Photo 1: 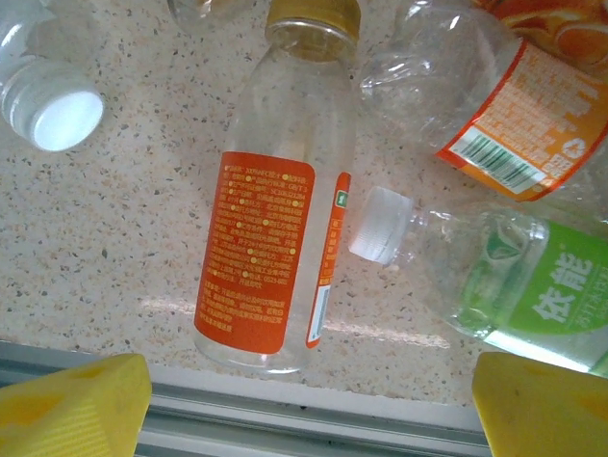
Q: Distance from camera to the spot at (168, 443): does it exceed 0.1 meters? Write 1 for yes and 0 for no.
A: 1
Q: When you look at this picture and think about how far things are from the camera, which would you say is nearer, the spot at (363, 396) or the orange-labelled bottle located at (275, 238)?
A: the orange-labelled bottle located at (275, 238)
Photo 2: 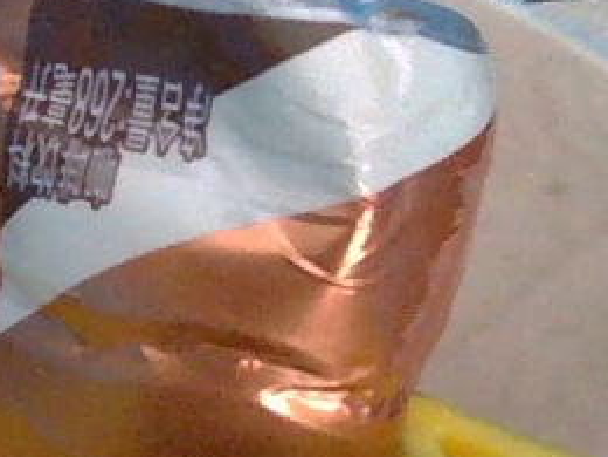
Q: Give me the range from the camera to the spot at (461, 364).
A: about 0.253 meters
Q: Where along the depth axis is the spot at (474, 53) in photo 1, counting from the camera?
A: about 0.134 meters
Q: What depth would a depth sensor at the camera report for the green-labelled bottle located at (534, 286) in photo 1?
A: about 0.139 meters
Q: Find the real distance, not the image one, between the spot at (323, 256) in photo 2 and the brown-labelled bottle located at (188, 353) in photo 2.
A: about 0.013 meters
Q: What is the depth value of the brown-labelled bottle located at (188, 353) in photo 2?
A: about 0.074 meters
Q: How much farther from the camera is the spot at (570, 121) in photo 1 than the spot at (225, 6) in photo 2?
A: 0.055 meters
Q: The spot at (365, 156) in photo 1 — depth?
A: about 0.194 meters
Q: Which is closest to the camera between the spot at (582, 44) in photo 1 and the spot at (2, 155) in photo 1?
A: the spot at (582, 44) in photo 1
